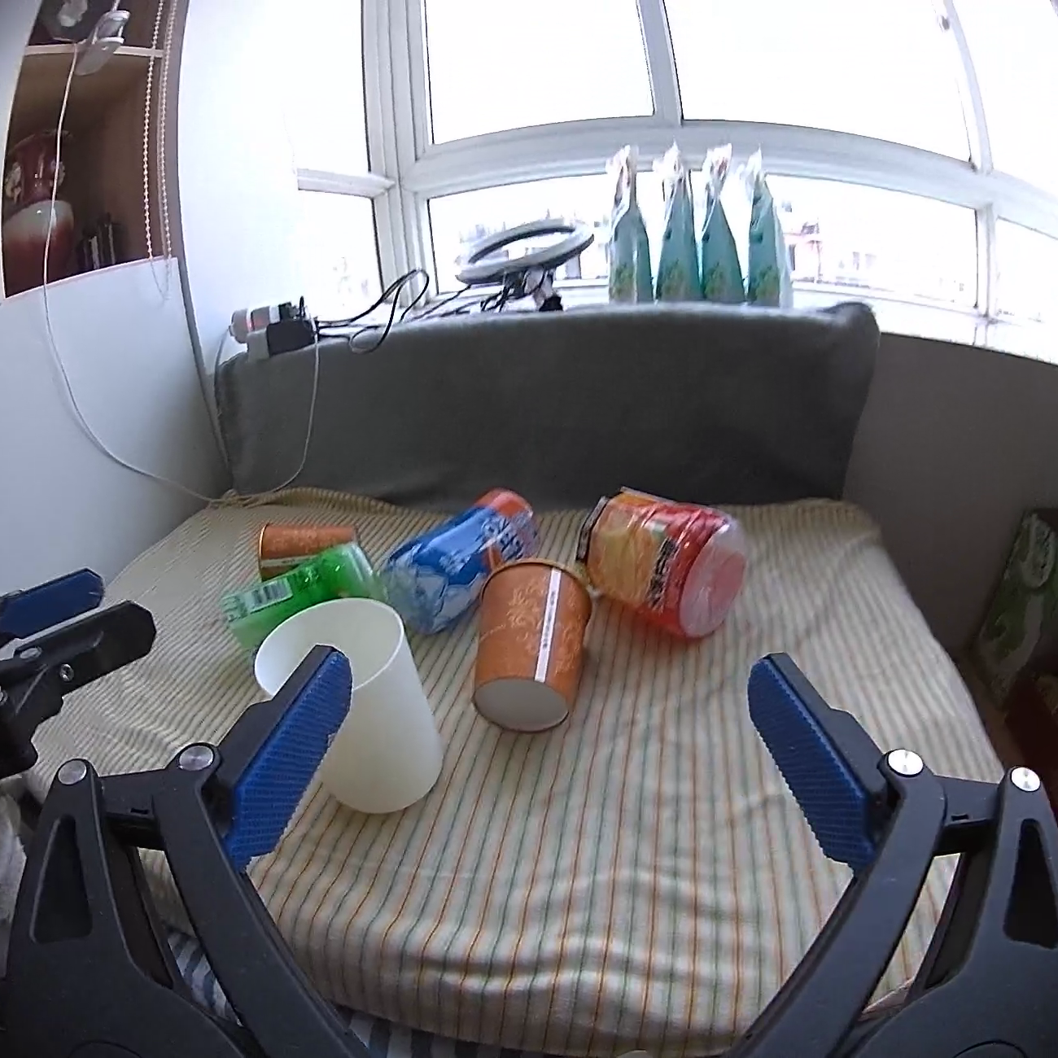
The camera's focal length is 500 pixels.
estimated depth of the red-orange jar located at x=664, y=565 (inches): 11.6
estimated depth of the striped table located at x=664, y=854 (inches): 7.5
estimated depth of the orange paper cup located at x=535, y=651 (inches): 10.0
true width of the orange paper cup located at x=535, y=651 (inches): 2.4
